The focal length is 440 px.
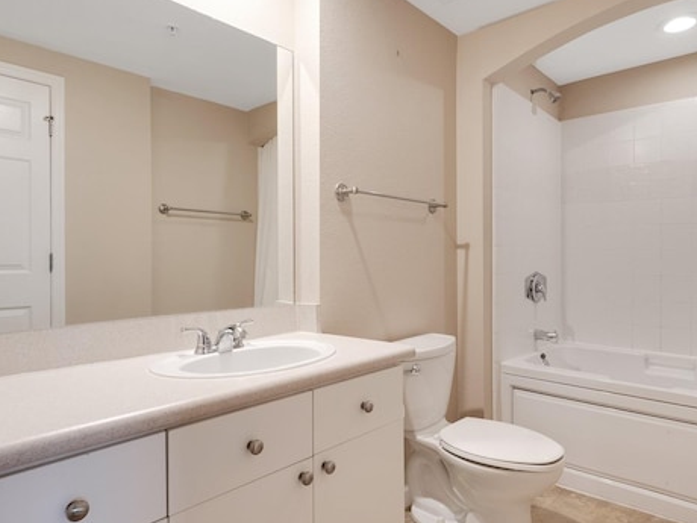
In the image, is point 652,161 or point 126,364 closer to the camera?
point 126,364

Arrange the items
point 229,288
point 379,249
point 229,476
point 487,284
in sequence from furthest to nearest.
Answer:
1. point 487,284
2. point 379,249
3. point 229,288
4. point 229,476

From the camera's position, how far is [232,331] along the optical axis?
151 cm

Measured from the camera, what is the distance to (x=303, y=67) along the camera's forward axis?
72.4 inches

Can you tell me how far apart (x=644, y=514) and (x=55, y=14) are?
293 cm

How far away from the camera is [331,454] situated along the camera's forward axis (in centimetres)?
125

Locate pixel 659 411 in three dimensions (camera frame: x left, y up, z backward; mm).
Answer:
(-1433, -689, -1895)

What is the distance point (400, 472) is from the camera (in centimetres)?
147

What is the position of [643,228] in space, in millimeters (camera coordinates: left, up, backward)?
(-1973, 223, -2751)

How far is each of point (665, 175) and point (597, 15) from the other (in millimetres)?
1312

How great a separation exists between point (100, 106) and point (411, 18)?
4.87ft

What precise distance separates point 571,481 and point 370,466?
4.71 feet

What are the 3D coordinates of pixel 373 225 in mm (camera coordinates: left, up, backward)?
(-122, 165, -1987)

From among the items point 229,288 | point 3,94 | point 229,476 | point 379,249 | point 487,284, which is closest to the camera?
point 229,476

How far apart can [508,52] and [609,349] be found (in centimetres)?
205

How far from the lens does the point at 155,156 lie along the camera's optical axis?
1.54m

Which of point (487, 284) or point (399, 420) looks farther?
point (487, 284)

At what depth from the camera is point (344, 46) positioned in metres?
1.86

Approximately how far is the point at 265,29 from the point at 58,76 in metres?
0.77

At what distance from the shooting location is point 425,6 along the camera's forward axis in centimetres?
217

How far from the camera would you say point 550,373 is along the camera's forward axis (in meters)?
2.26

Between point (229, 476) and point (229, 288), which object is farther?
point (229, 288)

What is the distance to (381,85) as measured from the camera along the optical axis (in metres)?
2.01
